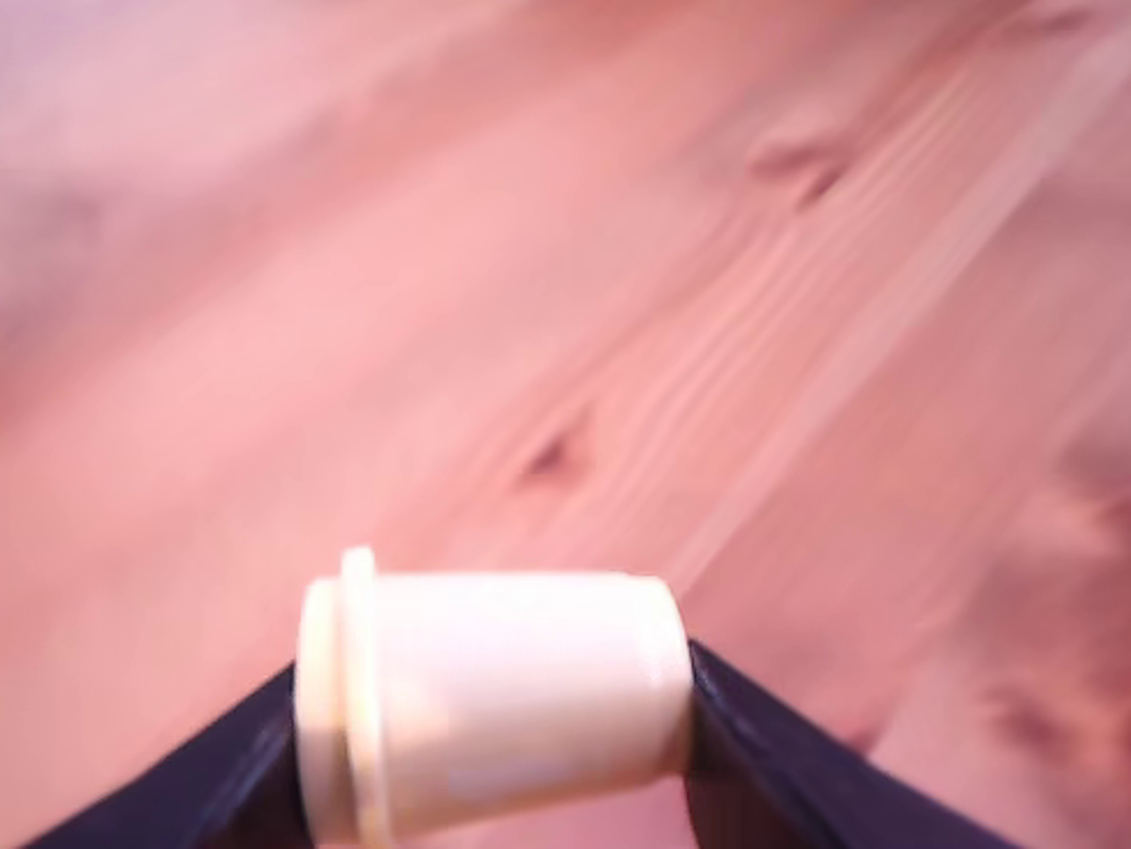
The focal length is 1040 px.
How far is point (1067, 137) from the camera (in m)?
0.34
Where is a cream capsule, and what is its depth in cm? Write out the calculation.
Pixel: (491, 704)
Opposite edges: (295, 701), (689, 736)
Size in the image = sqrt((689 - 295)^2 + (736 - 701)^2) = 396 px
Physical size: about 4.2 cm
Depth = focal length * physical size / size in the image = 1040 * 4.2 / 396 = 11.0 cm
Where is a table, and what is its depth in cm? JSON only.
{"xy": [681, 232], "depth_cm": 30.2}
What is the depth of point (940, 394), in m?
0.26
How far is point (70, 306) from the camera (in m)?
0.27
